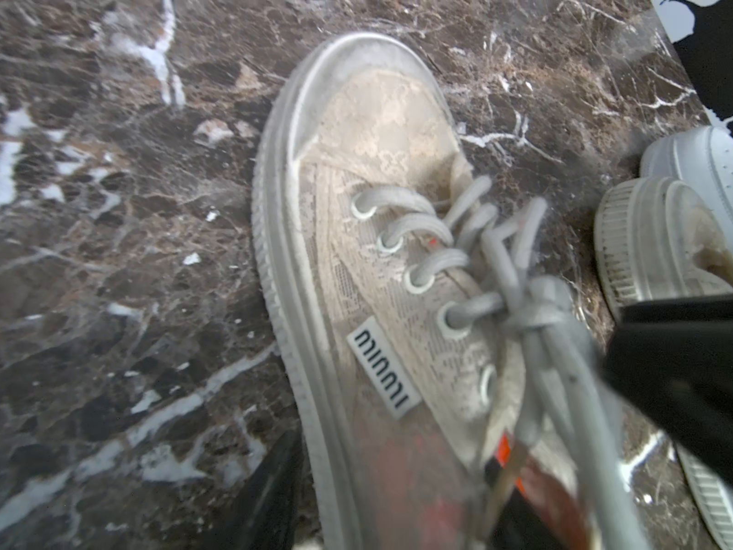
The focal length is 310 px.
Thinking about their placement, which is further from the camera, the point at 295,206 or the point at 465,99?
the point at 465,99

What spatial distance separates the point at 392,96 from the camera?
12.7cm

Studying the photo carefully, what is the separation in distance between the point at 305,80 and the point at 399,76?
4.1 cm

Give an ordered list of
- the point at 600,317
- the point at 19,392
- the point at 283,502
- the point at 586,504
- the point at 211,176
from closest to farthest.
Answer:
the point at 586,504
the point at 283,502
the point at 19,392
the point at 211,176
the point at 600,317

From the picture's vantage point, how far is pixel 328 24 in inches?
7.44

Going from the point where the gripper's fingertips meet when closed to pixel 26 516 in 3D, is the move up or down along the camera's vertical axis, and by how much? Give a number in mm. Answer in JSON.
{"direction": "down", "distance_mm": 20}

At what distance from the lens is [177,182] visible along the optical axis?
13.4cm

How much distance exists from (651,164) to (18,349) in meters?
0.43

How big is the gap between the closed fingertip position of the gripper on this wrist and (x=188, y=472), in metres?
0.07

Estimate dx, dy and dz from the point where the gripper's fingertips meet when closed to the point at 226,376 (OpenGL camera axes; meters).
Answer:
(-0.057, 0.011, -0.027)

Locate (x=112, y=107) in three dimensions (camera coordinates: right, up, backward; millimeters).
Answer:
(-108, 67, -131)

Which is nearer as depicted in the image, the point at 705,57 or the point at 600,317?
the point at 600,317

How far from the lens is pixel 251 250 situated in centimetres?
13.9

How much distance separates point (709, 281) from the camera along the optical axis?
18.6 centimetres

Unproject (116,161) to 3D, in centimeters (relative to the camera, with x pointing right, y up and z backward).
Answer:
(-10.2, 4.4, -12.7)

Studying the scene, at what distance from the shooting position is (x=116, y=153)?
12.8 cm

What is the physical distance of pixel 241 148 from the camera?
0.486 ft

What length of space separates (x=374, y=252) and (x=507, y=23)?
0.30 metres

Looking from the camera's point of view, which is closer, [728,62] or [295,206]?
[295,206]

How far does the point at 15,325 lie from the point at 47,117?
0.08 metres

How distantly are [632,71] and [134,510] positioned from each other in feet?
1.79

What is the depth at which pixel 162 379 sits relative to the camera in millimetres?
116

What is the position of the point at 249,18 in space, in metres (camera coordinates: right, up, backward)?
(-0.064, 0.132, -0.168)

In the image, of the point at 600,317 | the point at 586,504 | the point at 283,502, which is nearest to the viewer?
the point at 586,504

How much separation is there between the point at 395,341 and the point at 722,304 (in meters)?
0.08

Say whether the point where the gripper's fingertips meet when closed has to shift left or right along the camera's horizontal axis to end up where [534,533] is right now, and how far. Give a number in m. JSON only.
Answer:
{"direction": "right", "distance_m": 0.034}

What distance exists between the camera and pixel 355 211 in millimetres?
103
